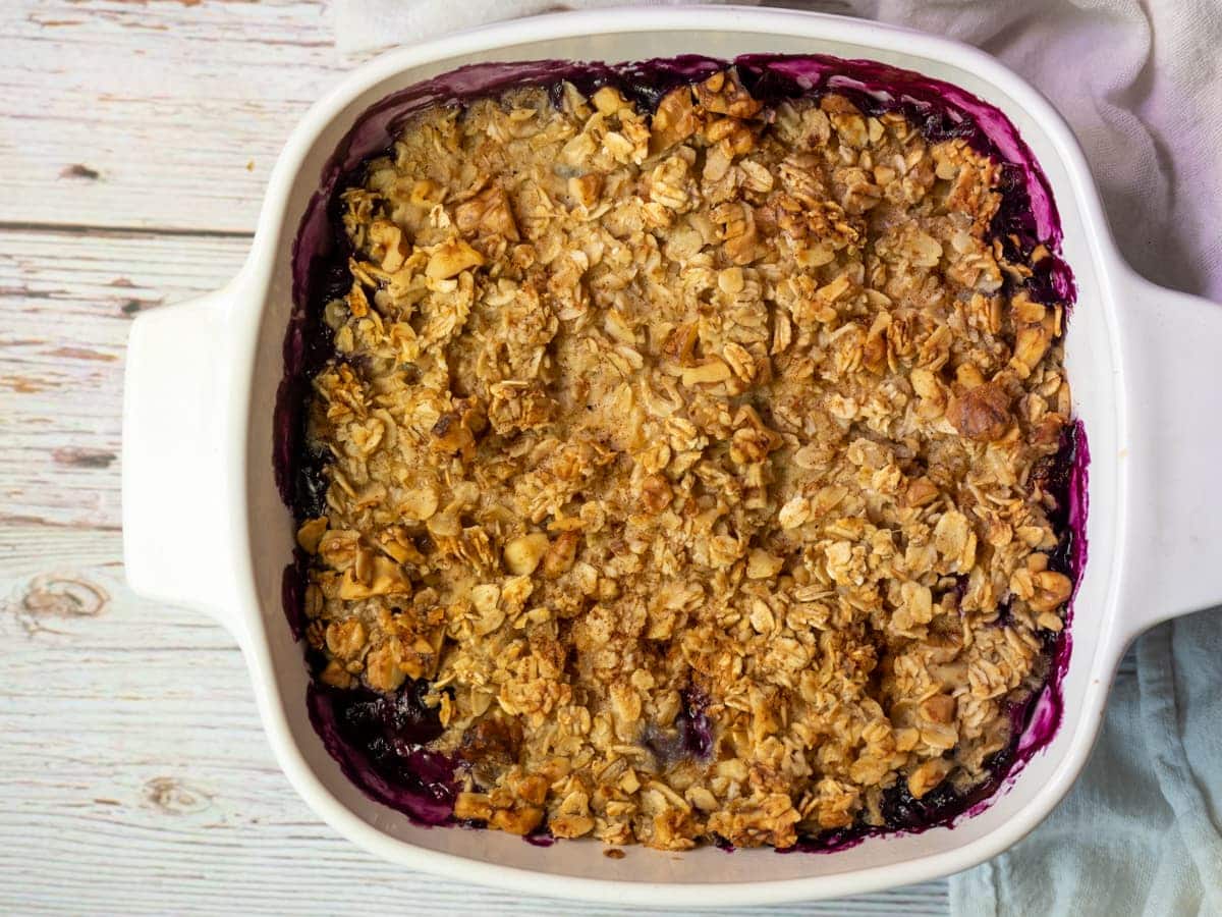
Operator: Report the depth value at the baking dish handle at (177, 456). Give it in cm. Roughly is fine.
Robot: 41 centimeters
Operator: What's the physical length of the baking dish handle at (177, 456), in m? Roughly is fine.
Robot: 0.07 meters
